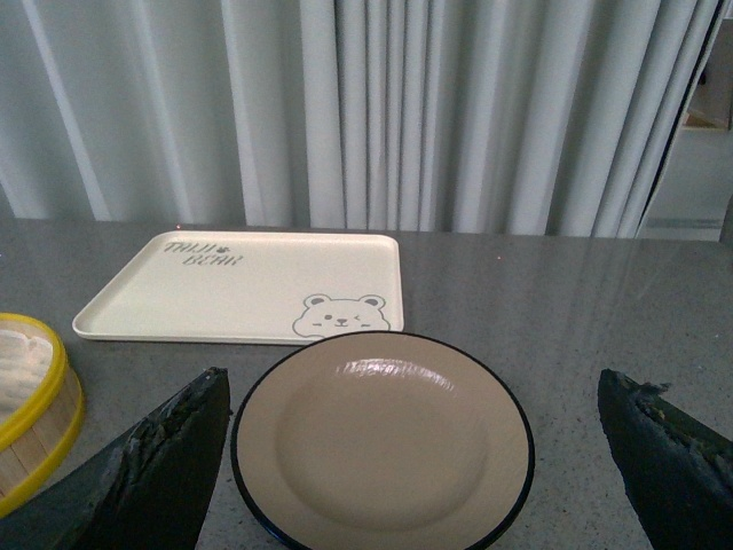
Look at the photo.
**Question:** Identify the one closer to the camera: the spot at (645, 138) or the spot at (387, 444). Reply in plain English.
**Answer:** Weighing the spot at (645, 138) against the spot at (387, 444) for camera distance, the nearer is the spot at (387, 444).

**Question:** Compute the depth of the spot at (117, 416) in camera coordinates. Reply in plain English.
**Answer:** The distance between the lens and the spot at (117, 416) is 40.6 cm.

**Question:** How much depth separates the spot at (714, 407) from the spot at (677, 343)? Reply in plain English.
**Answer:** Relative to the camera, the spot at (677, 343) is deeper than the spot at (714, 407) by 8.4 cm.

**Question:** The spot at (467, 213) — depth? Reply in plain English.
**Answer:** The camera is separated from the spot at (467, 213) by 74.1 cm.

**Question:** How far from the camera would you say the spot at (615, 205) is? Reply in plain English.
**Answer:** The z-distance from the camera to the spot at (615, 205) is 71.3 cm.

